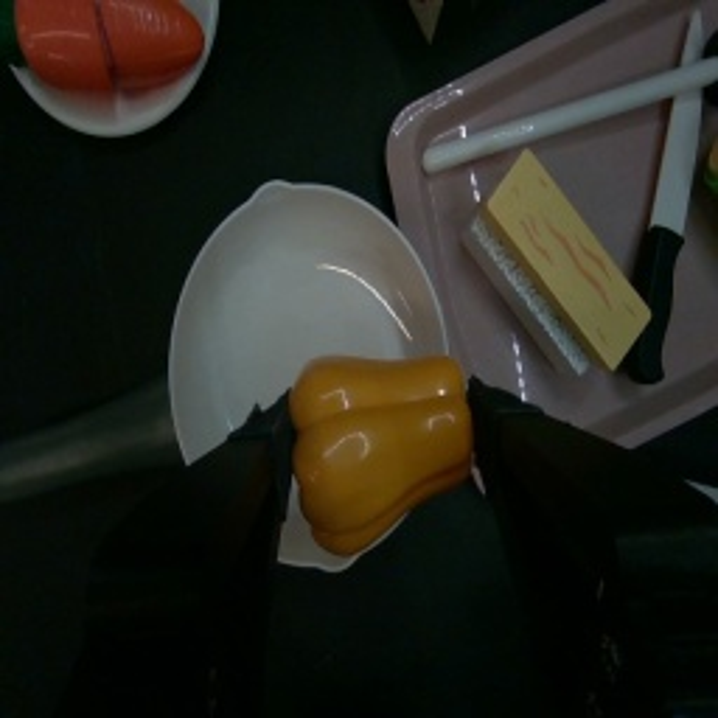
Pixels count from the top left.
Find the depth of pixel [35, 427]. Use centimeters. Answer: 20.8
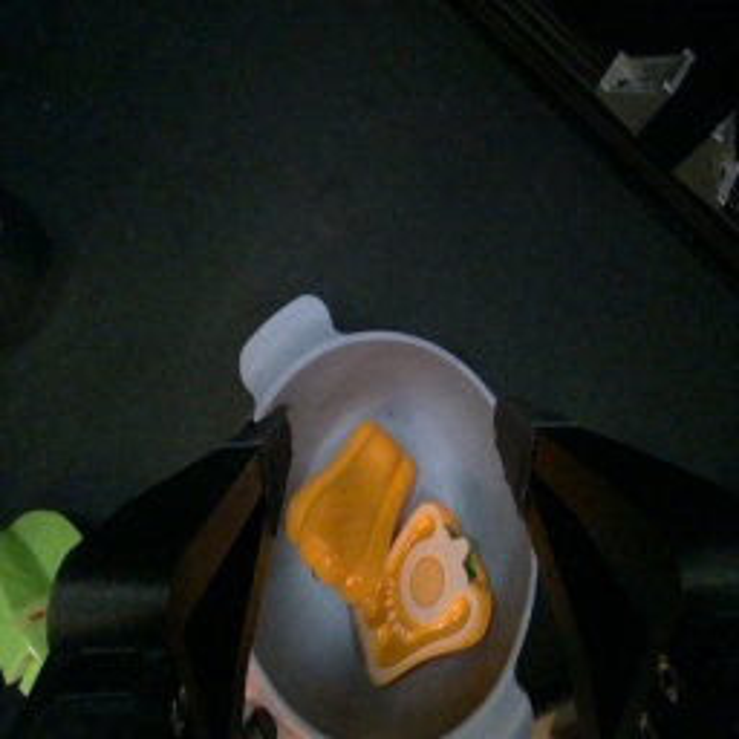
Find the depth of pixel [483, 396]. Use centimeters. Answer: 18.1
